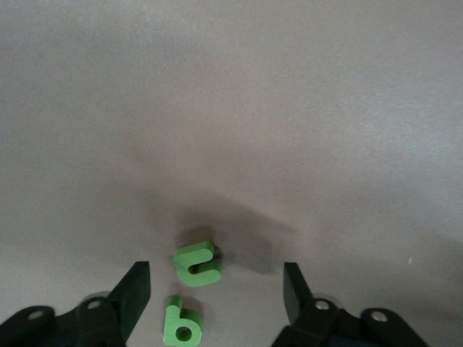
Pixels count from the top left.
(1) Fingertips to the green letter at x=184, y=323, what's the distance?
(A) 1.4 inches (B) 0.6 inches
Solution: A
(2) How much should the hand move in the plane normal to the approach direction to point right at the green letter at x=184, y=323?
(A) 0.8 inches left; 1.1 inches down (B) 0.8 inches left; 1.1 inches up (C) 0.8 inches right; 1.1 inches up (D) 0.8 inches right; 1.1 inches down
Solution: A
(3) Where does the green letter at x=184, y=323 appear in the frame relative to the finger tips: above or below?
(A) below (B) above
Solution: A
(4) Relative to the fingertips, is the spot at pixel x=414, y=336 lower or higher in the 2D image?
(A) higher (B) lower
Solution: B
